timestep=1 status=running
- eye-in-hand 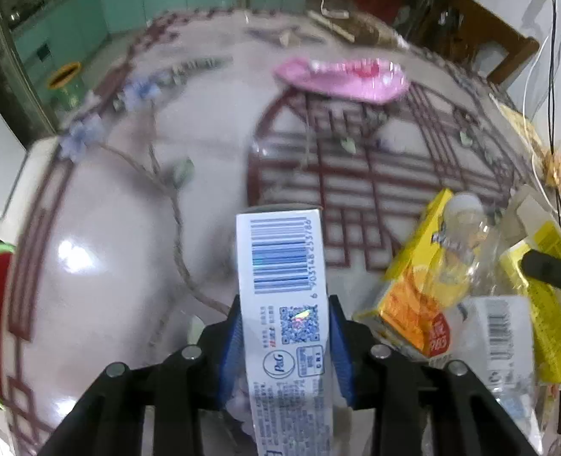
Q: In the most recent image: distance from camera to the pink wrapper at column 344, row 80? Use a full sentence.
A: Seen from the camera, the pink wrapper at column 344, row 80 lies at a depth of 0.261 m.
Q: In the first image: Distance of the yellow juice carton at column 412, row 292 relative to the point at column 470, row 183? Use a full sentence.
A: As the crow flies, the point at column 470, row 183 to the yellow juice carton at column 412, row 292 is 0.204 m.
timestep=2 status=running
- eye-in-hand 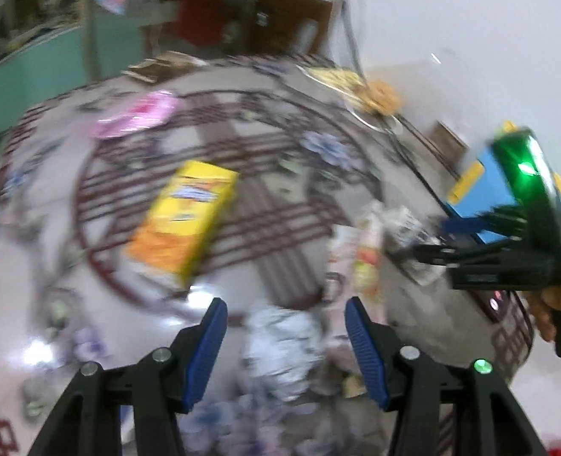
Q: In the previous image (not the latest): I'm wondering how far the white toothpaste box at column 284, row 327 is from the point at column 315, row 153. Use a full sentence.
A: The 3D distance between the point at column 315, row 153 and the white toothpaste box at column 284, row 327 comes to 0.173 m.
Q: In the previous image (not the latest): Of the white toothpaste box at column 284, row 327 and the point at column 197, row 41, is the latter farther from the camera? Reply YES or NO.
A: YES
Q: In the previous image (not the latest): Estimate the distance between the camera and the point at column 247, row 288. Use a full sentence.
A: The point at column 247, row 288 sits 0.104 m from the camera.
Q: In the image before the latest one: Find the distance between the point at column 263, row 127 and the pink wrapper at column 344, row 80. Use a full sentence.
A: Measured in 3D, the distance from the point at column 263, row 127 to the pink wrapper at column 344, row 80 is 0.118 m.
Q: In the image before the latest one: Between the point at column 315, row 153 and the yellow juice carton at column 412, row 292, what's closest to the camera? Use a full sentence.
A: Comparing how far the point at column 315, row 153 and the yellow juice carton at column 412, row 292 are from the camera, the nearer is the yellow juice carton at column 412, row 292.
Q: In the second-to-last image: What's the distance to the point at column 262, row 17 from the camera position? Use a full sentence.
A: The camera is separated from the point at column 262, row 17 by 0.372 m.
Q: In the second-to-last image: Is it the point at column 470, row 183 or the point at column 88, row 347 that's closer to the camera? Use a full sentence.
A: Comparing the point at column 470, row 183 and the point at column 88, row 347, the smaller distance from the camera belongs to the point at column 88, row 347.
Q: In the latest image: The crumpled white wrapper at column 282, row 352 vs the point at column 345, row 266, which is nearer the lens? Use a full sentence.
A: When the crumpled white wrapper at column 282, row 352 and the point at column 345, row 266 are compared by distance to the camera, the closer is the crumpled white wrapper at column 282, row 352.
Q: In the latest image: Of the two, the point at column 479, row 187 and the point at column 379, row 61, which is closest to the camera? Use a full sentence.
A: Comparing how far the point at column 479, row 187 and the point at column 379, row 61 are from the camera, the nearer is the point at column 479, row 187.
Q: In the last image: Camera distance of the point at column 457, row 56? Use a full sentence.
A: Looking through the camera, the point at column 457, row 56 is about 0.361 m away.
